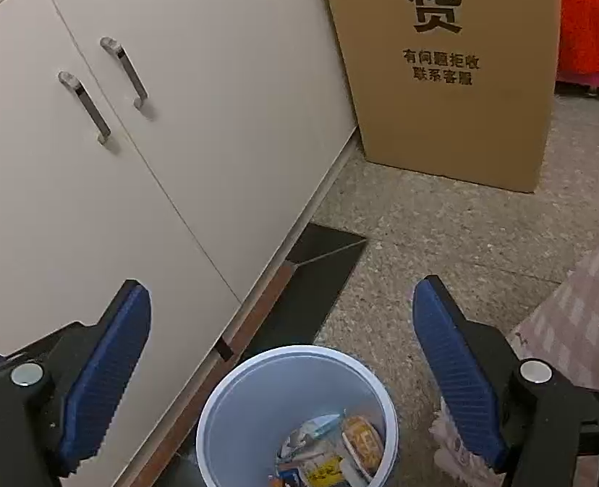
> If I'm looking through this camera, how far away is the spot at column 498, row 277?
827 mm
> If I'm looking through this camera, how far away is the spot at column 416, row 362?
779 mm
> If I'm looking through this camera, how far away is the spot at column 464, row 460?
434 mm
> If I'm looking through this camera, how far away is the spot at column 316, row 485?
646 mm
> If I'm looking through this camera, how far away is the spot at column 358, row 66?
877 mm
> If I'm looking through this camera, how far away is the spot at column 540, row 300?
770 mm
